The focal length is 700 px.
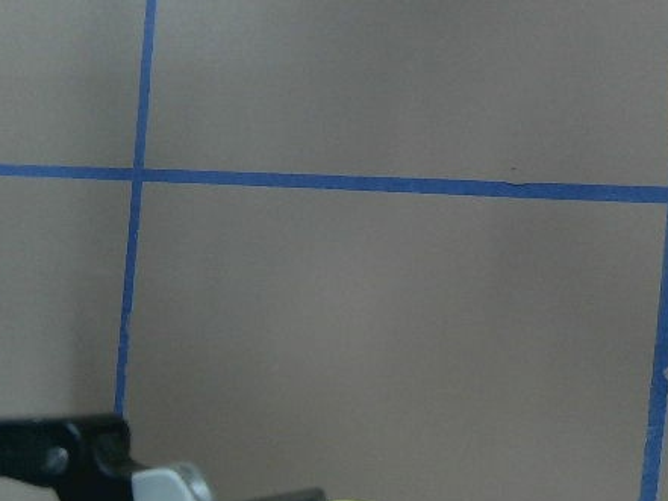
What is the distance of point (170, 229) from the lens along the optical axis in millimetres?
509

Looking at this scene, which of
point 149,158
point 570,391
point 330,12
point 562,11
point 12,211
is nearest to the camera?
point 570,391

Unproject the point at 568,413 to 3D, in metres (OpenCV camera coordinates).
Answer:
(0.136, 0.095, 0.393)

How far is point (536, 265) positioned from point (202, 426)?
0.828 feet

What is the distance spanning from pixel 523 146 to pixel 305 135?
14.6 cm

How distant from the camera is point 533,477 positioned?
1.313 ft

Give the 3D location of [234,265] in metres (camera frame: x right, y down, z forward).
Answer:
(-0.068, 0.011, 0.486)

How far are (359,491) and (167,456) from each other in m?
0.14

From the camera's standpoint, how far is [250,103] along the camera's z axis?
496mm

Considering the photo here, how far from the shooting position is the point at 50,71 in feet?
1.82

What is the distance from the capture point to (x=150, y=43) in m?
0.53

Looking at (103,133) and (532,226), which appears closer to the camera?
(532,226)

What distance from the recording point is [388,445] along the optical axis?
43.5cm

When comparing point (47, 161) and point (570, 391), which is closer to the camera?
point (570, 391)

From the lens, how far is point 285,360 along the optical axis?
0.47 m

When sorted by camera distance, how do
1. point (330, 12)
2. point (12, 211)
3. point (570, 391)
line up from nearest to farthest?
1. point (570, 391)
2. point (330, 12)
3. point (12, 211)

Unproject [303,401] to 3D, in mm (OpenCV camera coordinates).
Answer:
(-20, 100, 460)

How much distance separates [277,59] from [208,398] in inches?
9.40

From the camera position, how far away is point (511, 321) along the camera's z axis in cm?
40.8

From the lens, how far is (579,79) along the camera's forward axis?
0.42 meters

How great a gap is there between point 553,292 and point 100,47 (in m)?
0.37
